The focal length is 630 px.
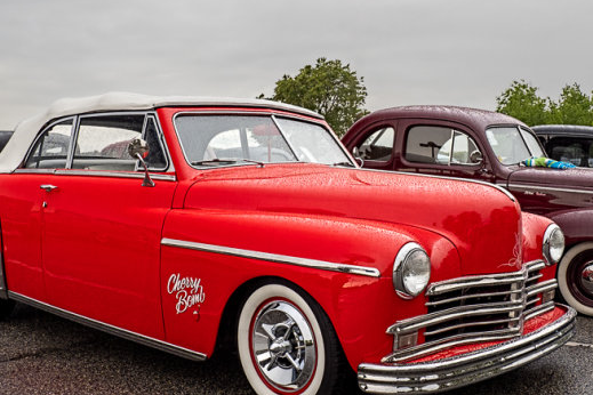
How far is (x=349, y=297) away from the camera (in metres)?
2.86

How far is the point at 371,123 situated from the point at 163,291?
4.20m

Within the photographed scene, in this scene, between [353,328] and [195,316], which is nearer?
[353,328]

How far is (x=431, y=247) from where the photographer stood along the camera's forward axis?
2.98 metres

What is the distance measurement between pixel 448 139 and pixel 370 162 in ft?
3.10

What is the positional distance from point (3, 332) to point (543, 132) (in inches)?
262

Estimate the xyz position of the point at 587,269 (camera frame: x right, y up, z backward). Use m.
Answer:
(2.61, -0.65, -5.48)

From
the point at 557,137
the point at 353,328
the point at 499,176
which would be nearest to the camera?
the point at 353,328

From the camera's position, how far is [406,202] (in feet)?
10.6

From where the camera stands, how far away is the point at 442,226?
3.11m

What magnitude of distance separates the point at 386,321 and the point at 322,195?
86 cm

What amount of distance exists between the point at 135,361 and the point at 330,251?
6.43 feet

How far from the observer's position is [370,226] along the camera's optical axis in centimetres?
306

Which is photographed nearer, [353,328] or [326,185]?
[353,328]

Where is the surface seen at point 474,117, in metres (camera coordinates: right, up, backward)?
(1.90, 0.86, -6.63)

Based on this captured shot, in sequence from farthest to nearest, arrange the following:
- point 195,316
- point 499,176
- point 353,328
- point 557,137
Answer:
point 557,137, point 499,176, point 195,316, point 353,328

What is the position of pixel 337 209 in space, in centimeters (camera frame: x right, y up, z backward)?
(22, -6, -334)

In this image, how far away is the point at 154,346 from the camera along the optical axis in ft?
12.4

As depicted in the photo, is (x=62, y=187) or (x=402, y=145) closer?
(x=62, y=187)

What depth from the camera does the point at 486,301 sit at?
125 inches

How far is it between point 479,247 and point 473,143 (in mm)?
3588

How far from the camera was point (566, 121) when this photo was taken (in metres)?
52.6

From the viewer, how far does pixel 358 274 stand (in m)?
2.85
